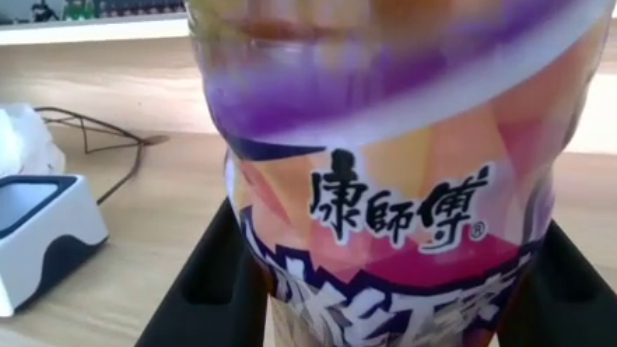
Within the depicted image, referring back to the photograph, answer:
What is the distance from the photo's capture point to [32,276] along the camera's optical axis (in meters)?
0.362

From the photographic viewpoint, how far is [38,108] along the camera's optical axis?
858 millimetres

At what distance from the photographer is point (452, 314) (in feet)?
0.255

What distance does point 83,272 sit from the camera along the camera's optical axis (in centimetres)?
39.9

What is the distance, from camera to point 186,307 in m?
0.080

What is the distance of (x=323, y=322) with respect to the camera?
8.1 centimetres

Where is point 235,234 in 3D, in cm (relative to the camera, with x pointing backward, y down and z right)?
(-9.8, 1.3, -1.5)

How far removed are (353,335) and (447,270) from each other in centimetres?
2.1

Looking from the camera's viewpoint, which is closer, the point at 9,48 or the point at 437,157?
the point at 437,157

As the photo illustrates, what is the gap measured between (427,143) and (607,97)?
1.599 ft

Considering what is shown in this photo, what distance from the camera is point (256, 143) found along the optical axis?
6.9 centimetres

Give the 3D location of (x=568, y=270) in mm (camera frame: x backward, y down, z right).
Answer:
(-83, 18, 49)

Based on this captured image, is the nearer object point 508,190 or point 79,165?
point 508,190

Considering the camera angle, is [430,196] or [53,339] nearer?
[430,196]

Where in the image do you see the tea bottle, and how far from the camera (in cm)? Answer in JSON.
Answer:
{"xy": [413, 142], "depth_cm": 6.1}

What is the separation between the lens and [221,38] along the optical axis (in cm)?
6.4

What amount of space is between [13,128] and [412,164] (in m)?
0.596

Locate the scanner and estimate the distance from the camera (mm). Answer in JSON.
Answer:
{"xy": [2, 239], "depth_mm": 344}

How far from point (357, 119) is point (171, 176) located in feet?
1.785
